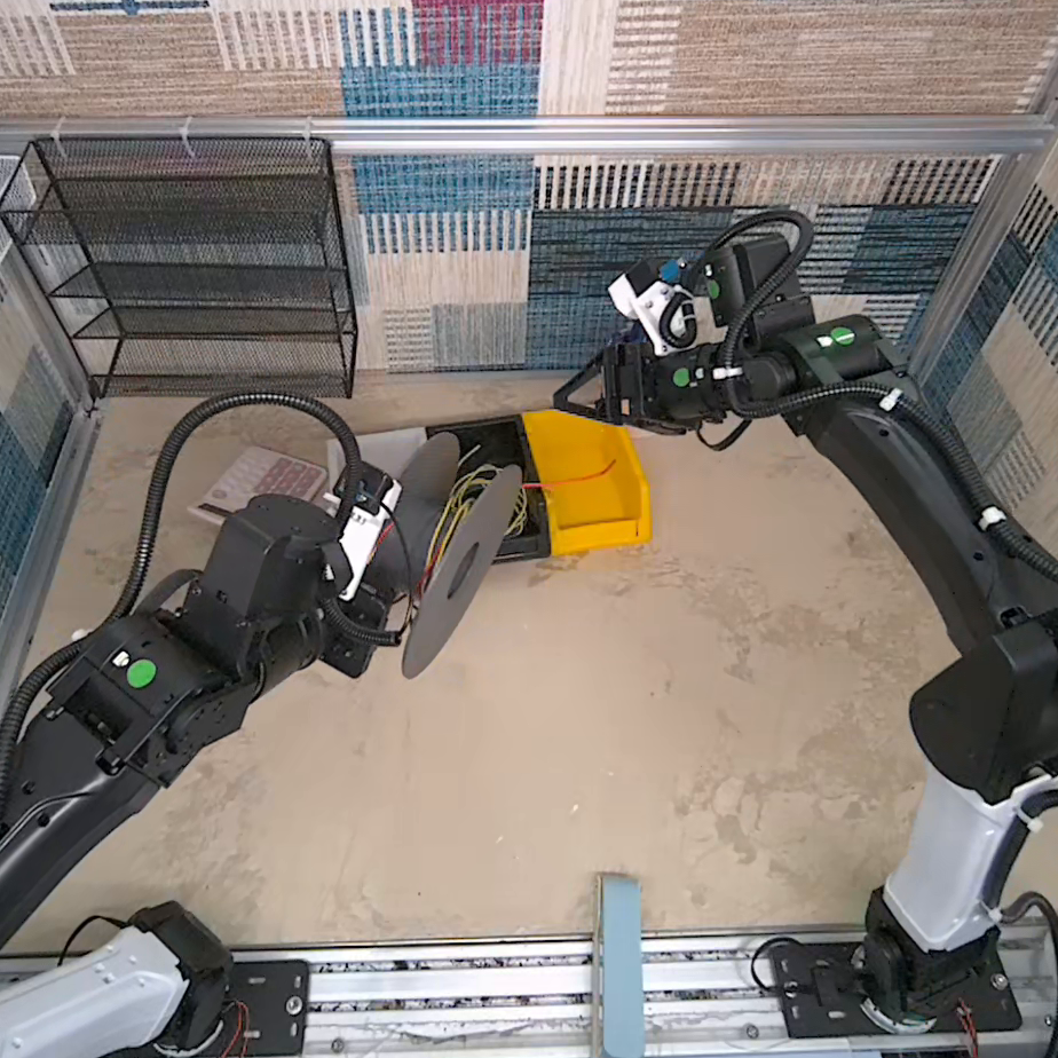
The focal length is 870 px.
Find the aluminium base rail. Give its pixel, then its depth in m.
(420, 1010), 0.756 m
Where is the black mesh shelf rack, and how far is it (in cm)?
(187, 257), 112.2 cm
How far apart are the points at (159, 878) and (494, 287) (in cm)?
79.0
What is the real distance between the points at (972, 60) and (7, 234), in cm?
103.6
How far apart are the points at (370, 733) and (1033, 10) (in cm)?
102.6
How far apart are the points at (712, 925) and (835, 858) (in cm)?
13.9
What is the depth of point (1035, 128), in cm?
97.1
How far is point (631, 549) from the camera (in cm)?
104.4
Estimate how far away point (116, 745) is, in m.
0.44
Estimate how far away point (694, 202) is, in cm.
109.1
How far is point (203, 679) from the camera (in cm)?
45.9
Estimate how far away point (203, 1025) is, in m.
0.67
